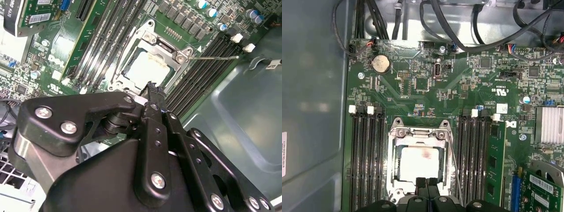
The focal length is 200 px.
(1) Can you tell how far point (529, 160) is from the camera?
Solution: 9.3 inches
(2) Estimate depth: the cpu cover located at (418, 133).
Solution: 8.9 inches
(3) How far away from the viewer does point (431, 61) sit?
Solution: 9.3 inches
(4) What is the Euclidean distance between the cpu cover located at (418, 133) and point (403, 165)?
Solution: 1.6 inches
